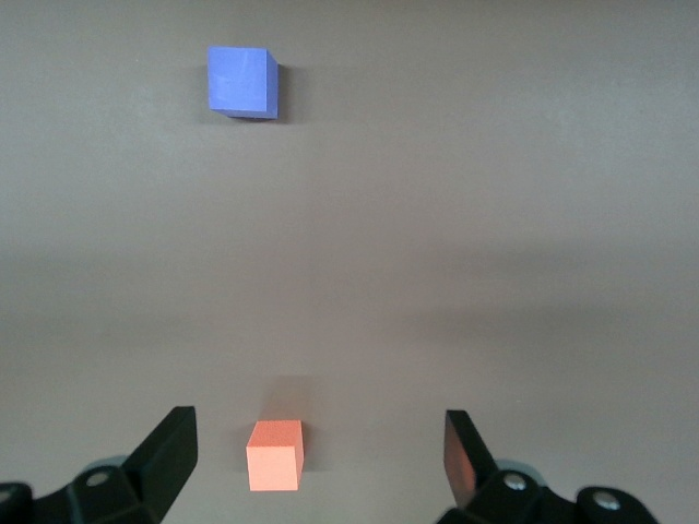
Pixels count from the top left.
How far are the gripper fingertips from the sky-blue block at column 244, row 73? Answer in a sentence. Answer: The sky-blue block at column 244, row 73 lies roughly 369 mm from the fingertips.
I need the offset from my fingertips to the orange block at column 275, row 444 along my own left/right, up/down and forward/back axes. Answer in a sentence. Answer: The displacement from the fingertips to the orange block at column 275, row 444 in the end-effector frame is 81 mm left, 205 mm down and 338 mm forward.
